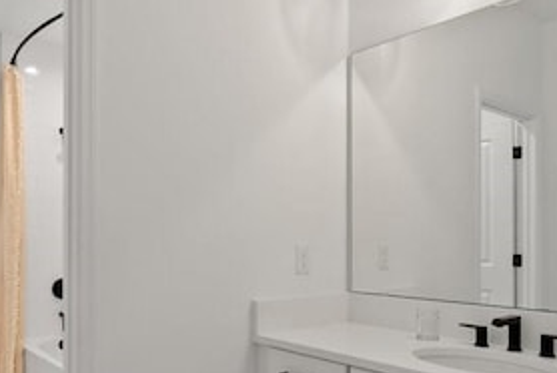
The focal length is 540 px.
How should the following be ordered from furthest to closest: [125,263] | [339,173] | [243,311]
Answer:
1. [339,173]
2. [243,311]
3. [125,263]

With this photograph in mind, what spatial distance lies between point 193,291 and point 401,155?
3.40 feet

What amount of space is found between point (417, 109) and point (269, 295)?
0.96 m

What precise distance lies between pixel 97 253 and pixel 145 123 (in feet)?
1.51

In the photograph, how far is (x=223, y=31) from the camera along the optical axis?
6.73 ft

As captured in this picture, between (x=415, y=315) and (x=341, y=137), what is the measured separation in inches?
32.6

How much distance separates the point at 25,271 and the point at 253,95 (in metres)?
2.52

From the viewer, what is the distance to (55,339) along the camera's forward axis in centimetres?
384

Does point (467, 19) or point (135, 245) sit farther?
point (467, 19)

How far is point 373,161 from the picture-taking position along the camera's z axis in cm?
238

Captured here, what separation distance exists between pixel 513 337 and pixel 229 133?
120cm

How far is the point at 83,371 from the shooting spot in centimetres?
156

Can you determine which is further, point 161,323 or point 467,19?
point 467,19

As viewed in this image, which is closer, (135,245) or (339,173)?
(135,245)

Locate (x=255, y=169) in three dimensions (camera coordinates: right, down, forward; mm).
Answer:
(-100, -58, 2108)

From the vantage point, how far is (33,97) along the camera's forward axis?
4.03m

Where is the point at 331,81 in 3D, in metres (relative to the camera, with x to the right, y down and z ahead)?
(0.22, -0.44, 2.44)

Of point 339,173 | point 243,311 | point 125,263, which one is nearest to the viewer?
point 125,263

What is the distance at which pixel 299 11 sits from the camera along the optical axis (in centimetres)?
234

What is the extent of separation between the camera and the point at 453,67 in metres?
2.19

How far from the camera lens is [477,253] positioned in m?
2.06

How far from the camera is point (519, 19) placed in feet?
6.58

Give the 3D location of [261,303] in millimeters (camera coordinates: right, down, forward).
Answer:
(-74, 455, 2047)
